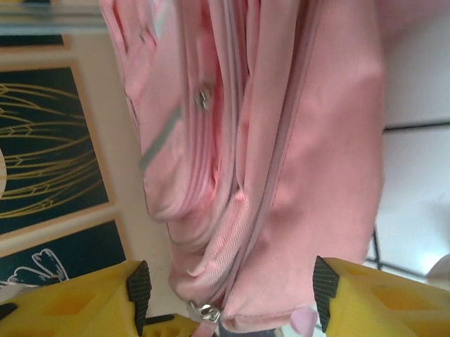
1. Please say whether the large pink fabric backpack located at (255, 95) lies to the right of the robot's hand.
yes
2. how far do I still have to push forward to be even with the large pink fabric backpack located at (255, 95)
2.7 inches from the fingertips.
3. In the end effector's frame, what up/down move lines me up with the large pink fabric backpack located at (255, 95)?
Go 1.8 inches up.
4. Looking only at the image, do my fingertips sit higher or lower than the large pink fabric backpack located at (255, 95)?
In the image, the fingertips appear lower than the large pink fabric backpack located at (255, 95).
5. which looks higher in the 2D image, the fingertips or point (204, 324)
In the 2D image, the fingertips appear higher than point (204, 324).
